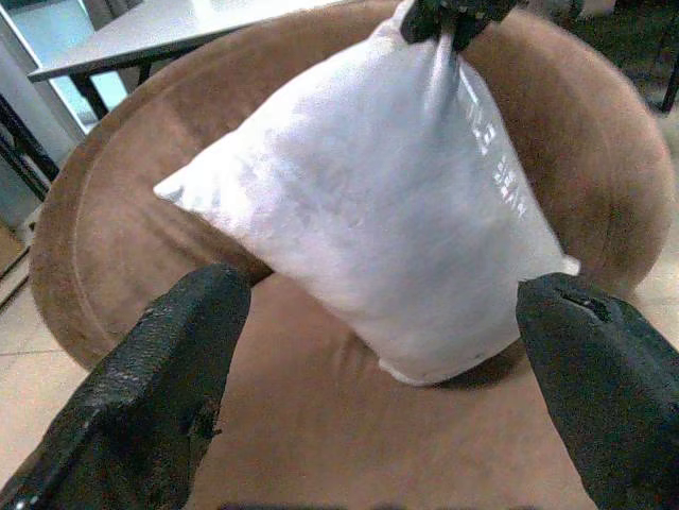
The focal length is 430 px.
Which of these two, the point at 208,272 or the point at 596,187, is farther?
the point at 596,187

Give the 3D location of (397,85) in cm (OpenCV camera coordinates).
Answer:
(4.2, -13.7, 34.8)

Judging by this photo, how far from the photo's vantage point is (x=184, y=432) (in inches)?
2.70

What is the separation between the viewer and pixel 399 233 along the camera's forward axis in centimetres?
37.7

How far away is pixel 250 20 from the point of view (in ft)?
2.57

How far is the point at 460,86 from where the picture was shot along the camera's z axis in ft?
1.20

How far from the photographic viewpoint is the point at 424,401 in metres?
0.53

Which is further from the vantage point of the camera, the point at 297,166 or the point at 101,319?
the point at 101,319

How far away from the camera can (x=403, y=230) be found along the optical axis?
14.82 inches

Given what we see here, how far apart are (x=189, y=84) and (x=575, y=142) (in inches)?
22.34

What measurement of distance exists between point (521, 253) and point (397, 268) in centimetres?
13.1

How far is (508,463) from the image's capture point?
47.3 cm

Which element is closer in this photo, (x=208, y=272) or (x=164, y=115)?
(x=208, y=272)

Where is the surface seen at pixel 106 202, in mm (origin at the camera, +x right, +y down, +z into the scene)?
(-336, -74, 604)

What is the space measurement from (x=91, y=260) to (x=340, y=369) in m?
0.36

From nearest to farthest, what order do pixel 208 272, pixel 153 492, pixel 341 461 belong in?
1. pixel 153 492
2. pixel 208 272
3. pixel 341 461

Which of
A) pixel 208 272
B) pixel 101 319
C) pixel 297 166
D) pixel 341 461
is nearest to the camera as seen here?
pixel 208 272

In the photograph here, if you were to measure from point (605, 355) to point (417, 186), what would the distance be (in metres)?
0.30

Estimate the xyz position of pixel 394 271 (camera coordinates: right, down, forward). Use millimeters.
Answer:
(45, 15, 393)

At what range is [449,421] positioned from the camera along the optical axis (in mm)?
510

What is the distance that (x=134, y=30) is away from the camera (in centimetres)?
99.2

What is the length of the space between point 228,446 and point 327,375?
0.15 metres
